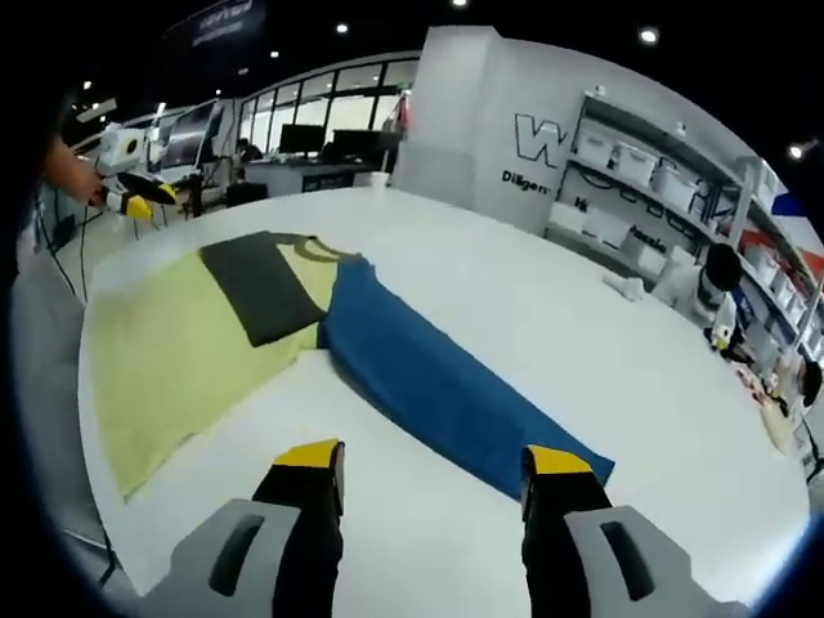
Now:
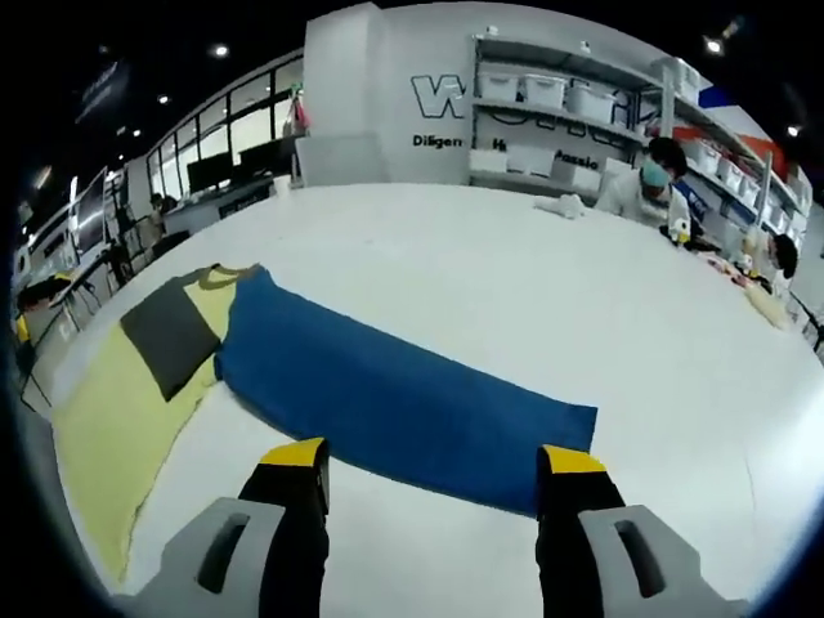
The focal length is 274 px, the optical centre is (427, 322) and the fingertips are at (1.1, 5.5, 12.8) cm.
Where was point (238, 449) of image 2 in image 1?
[326, 414]
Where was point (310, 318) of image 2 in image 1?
[412, 324]
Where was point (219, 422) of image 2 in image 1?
[313, 385]
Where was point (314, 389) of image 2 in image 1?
[414, 384]
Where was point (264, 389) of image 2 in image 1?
[368, 371]
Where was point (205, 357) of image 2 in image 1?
[307, 323]
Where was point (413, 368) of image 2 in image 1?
[495, 394]
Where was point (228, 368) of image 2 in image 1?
[331, 341]
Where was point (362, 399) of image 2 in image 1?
[453, 405]
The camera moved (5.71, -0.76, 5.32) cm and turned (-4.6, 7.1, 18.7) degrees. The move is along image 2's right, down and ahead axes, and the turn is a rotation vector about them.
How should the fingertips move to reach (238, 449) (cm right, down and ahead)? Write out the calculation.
Same point in image 1: (326, 414)
Lens distortion: too large to triangulate
Depth ~ 14.0 cm
Right of the camera ~ -13.0 cm
Down from the camera ~ 8.8 cm
Offset = (right, down, depth) - fingertips = (-13.0, 8.8, 14.0) - (1.1, 5.5, 12.8) = (-14.1, 3.3, 1.2) cm
Would the fingertips close on that exact spot? no
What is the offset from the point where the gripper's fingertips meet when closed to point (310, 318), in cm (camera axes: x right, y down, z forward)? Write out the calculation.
Same point in image 1: (412, 324)
Lens distortion: too large to triangulate
Depth ~ 25.1 cm
Right of the camera ~ -11.4 cm
Down from the camera ~ -0.4 cm
Offset = (right, down, depth) - fingertips = (-11.4, -0.4, 25.1) - (1.1, 5.5, 12.8) = (-12.5, -5.9, 12.3) cm
Would the fingertips close on that exact spot? no
